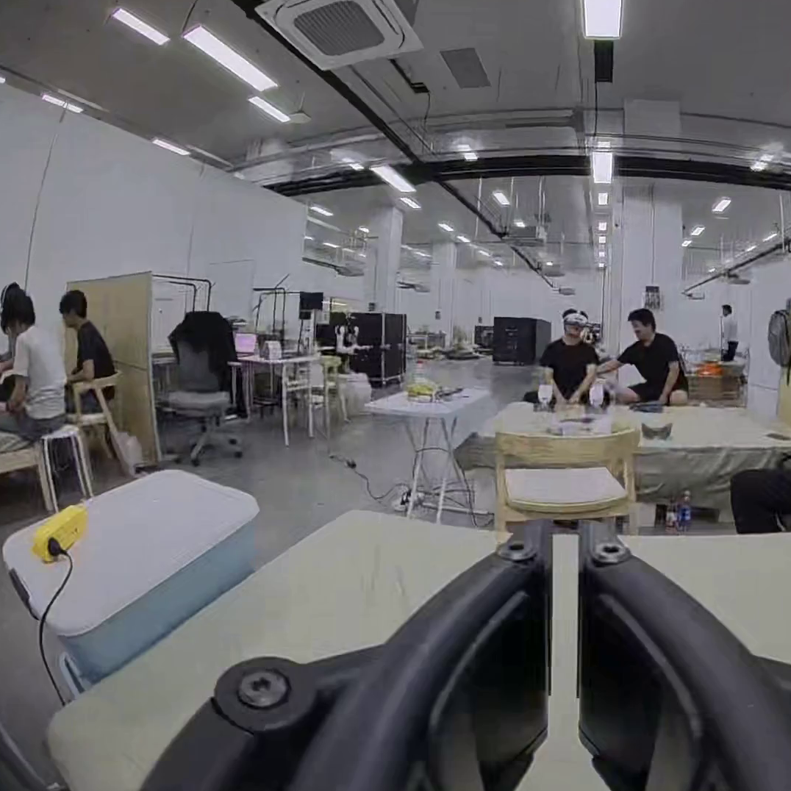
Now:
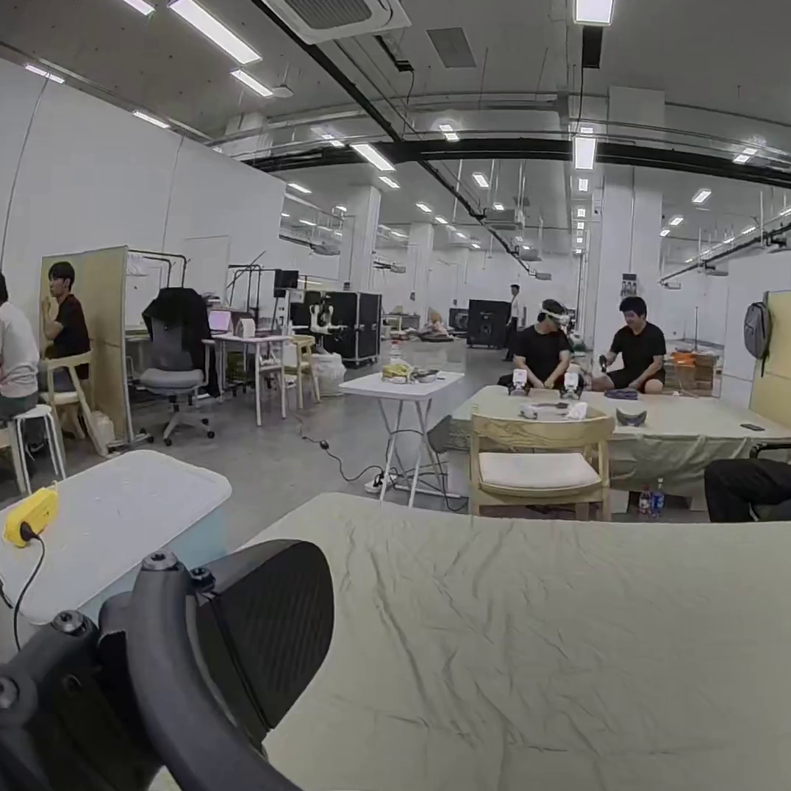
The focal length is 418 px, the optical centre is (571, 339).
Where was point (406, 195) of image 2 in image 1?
[428, 215]
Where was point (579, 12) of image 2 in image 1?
[588, 27]
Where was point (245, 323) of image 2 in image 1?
[271, 345]
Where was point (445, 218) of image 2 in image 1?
[467, 237]
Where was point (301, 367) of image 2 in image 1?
[328, 388]
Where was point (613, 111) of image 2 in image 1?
[629, 124]
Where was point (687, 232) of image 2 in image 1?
[709, 242]
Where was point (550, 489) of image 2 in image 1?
[576, 504]
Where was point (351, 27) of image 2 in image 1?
[365, 52]
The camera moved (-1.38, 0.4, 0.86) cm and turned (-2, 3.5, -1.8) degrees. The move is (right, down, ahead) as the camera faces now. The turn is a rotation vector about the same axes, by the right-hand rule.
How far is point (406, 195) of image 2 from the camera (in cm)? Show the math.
Match in image 1: (428, 215)
Lens distortion: too large to triangulate
Estimated depth ≈ 757.9 cm
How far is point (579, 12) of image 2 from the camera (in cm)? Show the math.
Match in image 1: (588, 27)
Lens distortion: too large to triangulate
Estimated depth ≈ 254.7 cm
